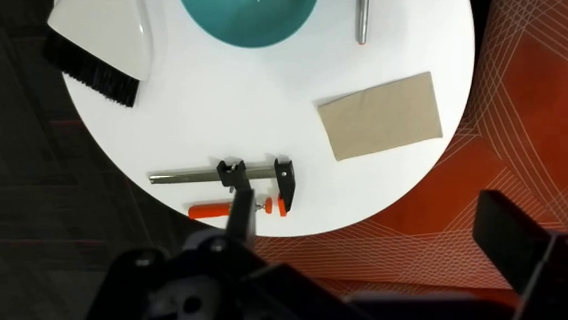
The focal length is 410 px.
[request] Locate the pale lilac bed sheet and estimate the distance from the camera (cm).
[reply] Can't see any pale lilac bed sheet.
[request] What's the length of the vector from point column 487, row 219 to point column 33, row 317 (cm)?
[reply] Approx. 284.8 cm.
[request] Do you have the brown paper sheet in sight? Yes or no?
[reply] Yes.
